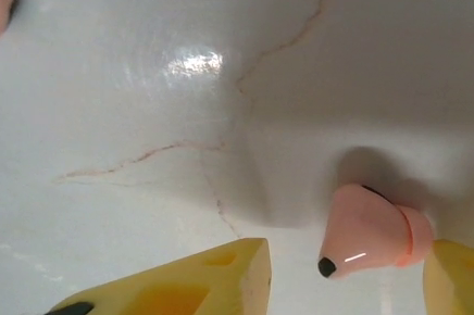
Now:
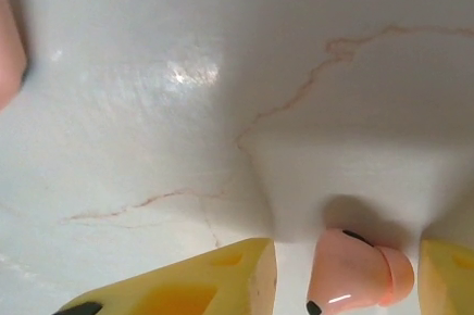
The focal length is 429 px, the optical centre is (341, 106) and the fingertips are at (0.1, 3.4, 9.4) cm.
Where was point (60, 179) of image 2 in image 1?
[53, 132]
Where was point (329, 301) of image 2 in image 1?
[344, 259]
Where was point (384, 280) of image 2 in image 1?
[403, 240]
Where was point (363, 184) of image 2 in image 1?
[382, 134]
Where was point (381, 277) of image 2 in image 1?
[400, 236]
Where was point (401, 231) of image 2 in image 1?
[422, 192]
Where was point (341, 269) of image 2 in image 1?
[359, 225]
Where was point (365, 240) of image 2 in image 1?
[383, 197]
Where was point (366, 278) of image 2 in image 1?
[385, 236]
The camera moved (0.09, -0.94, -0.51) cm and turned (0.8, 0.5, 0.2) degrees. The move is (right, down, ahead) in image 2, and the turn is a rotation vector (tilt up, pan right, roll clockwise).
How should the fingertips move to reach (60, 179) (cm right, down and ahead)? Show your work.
Match in image 1: (53, 132)
Lens distortion: small
With the camera's turn undone = (53, 132) rotated by (-0.8, -0.5, -0.2) degrees = (47, 139)
Disparity in y = 139 - 179 = -40 px
Pixels from centre = 139 - 106 = 33 px
Depth = (focal length · move down - pixels from centre · move ahead) / disparity = (429 · (-0.94) - 33 · (-0.51)) / (-40) = (-403.26 - (-16.83)) / (-40) = -386.43 / (-40) = 9.7 cm
Right of the camera = (x - centre x) · depth / focal length = (60 - 341) · 9.7 / 429 = -6.4 cm
Down from the camera = (y - centre y) · depth / focal length = (179 - 106) · 9.7 / 429 = 1.7 cm
From the fingertips = (right, down, depth) - fingertips = (-6.4, 1.7, 9.7) - (0.1, 3.4, 9.4) = (-6.5, -1.7, 0.3) cm
Is that point where the fingertips would close? no
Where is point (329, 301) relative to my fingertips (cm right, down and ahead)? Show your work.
Match in image 1: (344, 259)
Lens distortion: small
With the camera's turn undone = (344, 259) rotated by (-0.8, -0.5, -0.2) degrees = (341, 266)
Disparity in y = 266 - 301 = -35 px
Pixels from centre = 266 - 106 = 160 px
Depth = (focal length · move down - pixels from centre · move ahead) / disparity = (429 · (-0.94) - 160 · (-0.51)) / (-35) = (-403.26 - (-81.6)) / (-35) = -321.66 / (-35) = 9.2 cm
Right of the camera = (x - centre x) · depth / focal length = (329 - 341) · 9.2 / 429 = -0.3 cm
Down from the camera = (y - centre y) · depth / focal length = (301 - 106) · 9.2 / 429 = 4.2 cm
From the fingertips = (right, down, depth) - fingertips = (-0.3, 4.2, 9.2) - (0.1, 3.4, 9.4) = (-0.4, 0.8, -0.2) cm
Is that point where the fingertips would close? yes
